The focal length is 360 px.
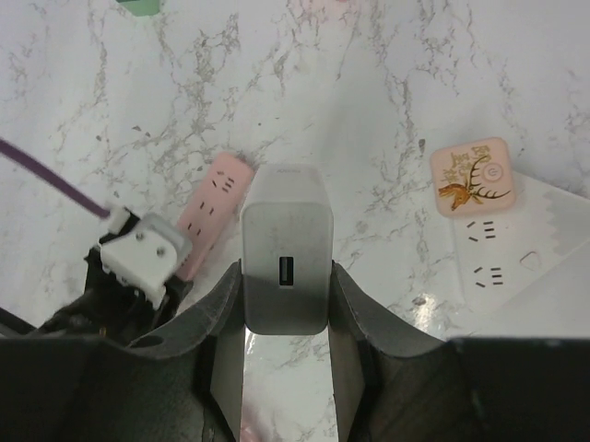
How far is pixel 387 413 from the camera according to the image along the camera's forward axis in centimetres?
6.1

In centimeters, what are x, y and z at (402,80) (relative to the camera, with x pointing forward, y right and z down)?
(38.6, 11.7, -15.2)

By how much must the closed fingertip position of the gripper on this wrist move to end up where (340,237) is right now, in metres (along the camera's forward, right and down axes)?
(0.245, 0.053, -0.004)

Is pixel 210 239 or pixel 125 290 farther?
pixel 210 239

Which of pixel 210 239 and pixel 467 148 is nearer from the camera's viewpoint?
pixel 467 148

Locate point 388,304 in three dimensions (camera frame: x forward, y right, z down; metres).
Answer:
(0.376, 0.099, 0.086)

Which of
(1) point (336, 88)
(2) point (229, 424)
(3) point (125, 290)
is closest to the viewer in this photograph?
(2) point (229, 424)

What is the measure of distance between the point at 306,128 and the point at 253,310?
313 mm

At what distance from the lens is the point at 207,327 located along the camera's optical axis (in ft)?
0.276

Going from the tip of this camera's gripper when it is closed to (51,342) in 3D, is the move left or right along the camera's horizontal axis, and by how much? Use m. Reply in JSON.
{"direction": "left", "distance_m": 0.021}

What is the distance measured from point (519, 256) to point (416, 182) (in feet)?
0.387

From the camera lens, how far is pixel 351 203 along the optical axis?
0.393 m

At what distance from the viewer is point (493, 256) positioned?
320 millimetres

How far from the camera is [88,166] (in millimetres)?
493

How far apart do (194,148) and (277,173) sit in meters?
0.333

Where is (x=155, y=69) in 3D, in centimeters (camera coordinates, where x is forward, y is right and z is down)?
(47.2, -18.2, -20.1)

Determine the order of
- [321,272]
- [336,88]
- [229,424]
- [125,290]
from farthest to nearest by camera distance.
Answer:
[336,88] > [125,290] > [321,272] > [229,424]

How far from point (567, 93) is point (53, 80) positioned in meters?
0.643

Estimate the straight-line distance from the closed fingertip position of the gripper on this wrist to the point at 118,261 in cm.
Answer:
17.2

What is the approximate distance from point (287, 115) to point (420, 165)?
0.526 ft

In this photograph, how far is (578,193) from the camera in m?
0.336

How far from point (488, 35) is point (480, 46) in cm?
1.3

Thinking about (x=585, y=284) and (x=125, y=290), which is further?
(x=585, y=284)

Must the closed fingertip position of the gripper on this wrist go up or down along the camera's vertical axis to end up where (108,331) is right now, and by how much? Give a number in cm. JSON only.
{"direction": "down", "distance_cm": 6.8}

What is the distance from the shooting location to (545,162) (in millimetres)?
345

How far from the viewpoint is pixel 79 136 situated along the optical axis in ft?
1.640

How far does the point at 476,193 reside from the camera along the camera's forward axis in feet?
0.908
